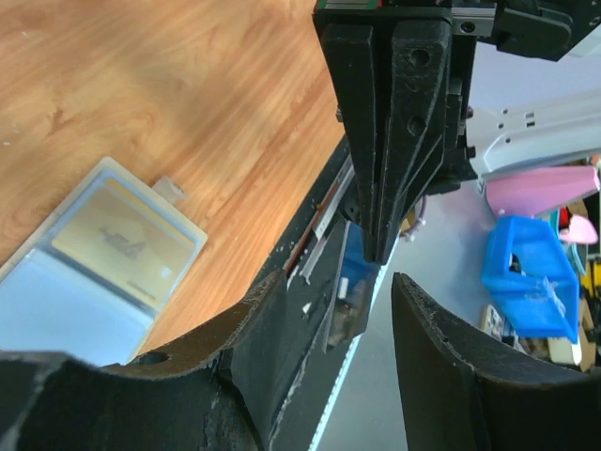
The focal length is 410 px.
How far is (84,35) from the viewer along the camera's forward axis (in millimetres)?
333

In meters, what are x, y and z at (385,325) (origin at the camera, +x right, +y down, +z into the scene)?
(0.113, 0.132, 0.527)

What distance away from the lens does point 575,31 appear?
23.7 cm

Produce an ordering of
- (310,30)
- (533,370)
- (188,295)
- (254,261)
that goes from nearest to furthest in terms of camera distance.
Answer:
(533,370), (188,295), (254,261), (310,30)

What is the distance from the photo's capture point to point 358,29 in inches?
6.65

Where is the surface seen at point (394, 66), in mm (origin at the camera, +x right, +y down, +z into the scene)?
(40, -68, 170)

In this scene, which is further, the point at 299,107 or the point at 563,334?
the point at 563,334

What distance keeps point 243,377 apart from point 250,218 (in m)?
0.337

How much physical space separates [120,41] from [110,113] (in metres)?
0.065

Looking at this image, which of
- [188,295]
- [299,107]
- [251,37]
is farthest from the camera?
[299,107]

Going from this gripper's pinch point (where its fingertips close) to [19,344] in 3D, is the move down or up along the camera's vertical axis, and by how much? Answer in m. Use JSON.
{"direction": "down", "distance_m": 0.055}

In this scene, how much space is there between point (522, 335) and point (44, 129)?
859 mm

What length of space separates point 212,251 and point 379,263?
196 mm

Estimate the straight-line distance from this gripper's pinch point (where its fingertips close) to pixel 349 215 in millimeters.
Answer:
362

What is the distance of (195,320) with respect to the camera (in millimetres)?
356

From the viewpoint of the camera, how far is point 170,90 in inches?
14.74

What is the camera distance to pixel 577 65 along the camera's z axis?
1.971ft

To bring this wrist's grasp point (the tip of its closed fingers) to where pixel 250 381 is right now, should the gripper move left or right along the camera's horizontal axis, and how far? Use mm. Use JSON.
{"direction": "left", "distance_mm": 24}

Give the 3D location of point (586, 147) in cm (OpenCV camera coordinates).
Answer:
(28.7, -7.9, 37.8)

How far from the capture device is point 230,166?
405 millimetres

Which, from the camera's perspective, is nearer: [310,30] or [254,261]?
[254,261]

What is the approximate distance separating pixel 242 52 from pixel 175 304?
26.9 cm

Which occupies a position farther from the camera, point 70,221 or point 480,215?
point 480,215

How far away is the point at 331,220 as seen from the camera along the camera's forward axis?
49.3cm

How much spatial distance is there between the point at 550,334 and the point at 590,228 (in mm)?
3709

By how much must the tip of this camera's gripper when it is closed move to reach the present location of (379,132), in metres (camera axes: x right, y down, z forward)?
(0.025, -0.064, 0.049)

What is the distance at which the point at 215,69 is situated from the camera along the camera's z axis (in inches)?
16.19
